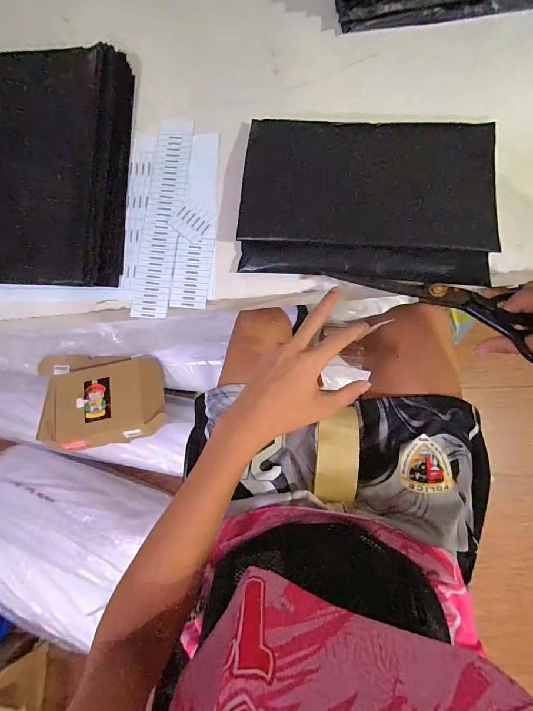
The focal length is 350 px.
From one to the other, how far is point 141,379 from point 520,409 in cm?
131.1

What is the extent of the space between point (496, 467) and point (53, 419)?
4.968 feet

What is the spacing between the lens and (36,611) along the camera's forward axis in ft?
3.578

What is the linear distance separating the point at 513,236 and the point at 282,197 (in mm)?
256

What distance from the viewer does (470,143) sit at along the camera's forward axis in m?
0.389

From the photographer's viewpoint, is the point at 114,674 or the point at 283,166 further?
the point at 283,166

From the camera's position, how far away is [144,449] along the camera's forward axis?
3.773 ft

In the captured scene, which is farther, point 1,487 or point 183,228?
point 1,487

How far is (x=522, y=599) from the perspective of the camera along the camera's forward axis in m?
1.168

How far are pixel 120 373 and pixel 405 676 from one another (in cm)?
96.4

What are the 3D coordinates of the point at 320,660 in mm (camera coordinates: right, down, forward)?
(40, 225, 256)

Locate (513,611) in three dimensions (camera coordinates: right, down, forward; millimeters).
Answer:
(833, 862, 1167)

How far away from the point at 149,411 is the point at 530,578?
1.383m

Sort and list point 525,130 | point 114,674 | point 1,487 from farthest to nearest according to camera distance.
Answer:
point 1,487, point 525,130, point 114,674

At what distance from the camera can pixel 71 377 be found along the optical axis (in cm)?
99.6

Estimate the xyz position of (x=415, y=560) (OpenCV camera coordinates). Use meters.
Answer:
(0.165, 0.227, 0.384)

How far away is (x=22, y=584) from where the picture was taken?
1.096 metres

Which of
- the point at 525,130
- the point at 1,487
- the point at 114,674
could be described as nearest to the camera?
the point at 114,674

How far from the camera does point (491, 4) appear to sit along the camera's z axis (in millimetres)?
401

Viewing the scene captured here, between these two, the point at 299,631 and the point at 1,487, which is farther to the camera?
the point at 1,487

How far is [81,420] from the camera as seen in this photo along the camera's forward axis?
1001mm

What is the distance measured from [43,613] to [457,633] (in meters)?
1.239

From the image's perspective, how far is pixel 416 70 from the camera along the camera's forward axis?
0.417 meters
